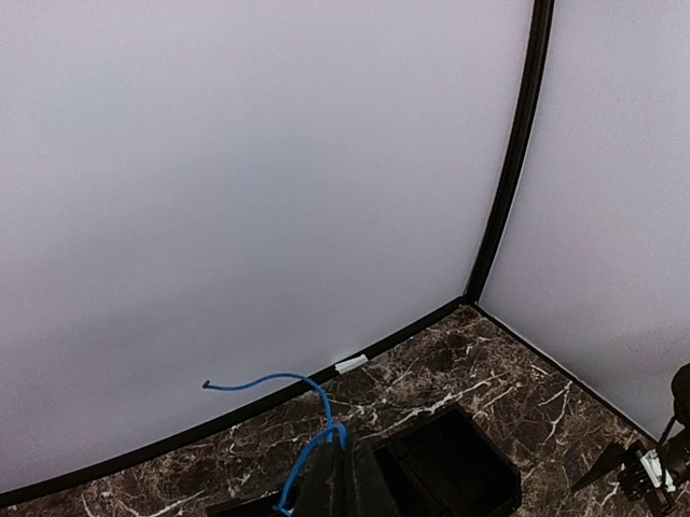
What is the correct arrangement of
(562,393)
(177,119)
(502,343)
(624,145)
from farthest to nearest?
(502,343) > (562,393) > (624,145) > (177,119)

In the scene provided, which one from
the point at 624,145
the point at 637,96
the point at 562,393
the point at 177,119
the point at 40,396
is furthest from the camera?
the point at 562,393

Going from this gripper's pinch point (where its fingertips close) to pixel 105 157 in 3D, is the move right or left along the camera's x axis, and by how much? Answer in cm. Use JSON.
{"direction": "left", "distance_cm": 20.7}

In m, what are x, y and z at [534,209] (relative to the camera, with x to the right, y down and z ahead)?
(0.409, -0.104, 0.685)

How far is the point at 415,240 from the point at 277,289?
0.26m

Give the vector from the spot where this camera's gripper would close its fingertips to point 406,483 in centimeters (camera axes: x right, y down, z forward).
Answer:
(8.4, 21.6, 29.5)

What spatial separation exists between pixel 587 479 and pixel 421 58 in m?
0.57

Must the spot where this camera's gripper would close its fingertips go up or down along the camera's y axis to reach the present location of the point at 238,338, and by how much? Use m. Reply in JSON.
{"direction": "down", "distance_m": 0.053}

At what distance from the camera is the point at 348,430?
520 millimetres

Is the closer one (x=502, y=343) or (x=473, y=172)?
(x=473, y=172)

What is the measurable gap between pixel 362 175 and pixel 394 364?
1.143 feet

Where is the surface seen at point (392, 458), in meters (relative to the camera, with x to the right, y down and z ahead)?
(0.071, 0.245, 0.409)

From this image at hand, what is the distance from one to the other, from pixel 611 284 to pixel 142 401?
0.81 m

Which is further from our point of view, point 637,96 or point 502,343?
point 502,343

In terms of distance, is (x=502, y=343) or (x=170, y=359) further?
(x=502, y=343)

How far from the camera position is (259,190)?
15.56 inches

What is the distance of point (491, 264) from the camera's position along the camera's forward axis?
805 mm

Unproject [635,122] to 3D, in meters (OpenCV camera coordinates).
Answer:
(0.511, -0.235, 0.455)

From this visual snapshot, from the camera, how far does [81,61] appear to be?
0.22 metres

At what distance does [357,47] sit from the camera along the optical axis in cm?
37.2

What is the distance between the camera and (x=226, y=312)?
45.0cm

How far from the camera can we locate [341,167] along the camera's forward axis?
44.8 centimetres

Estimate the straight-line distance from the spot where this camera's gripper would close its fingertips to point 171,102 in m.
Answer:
0.32

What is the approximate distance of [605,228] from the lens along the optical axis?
0.56 m

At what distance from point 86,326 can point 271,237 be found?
0.788ft

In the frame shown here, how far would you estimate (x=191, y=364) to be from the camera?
452 millimetres

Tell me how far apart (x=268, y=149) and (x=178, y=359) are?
0.28 metres
